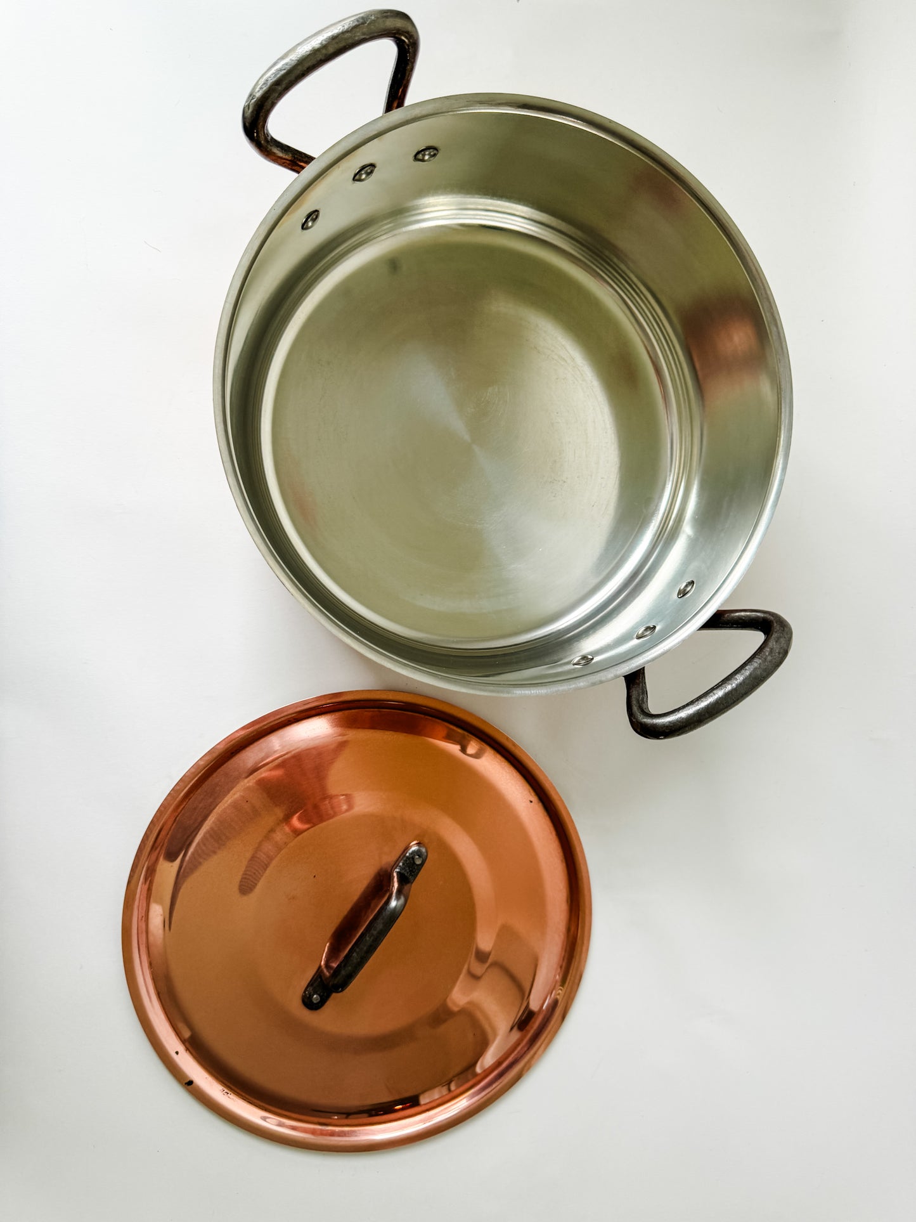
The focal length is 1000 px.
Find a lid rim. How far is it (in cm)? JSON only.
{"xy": [364, 1123], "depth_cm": 50.4}
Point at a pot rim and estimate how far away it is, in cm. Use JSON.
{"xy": [693, 191], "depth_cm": 44.3}
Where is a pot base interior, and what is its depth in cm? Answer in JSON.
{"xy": [469, 428], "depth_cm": 49.4}
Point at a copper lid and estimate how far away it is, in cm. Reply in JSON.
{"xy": [358, 919], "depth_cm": 47.9}
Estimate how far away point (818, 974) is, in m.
0.538
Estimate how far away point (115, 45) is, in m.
0.491
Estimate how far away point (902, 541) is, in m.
0.539
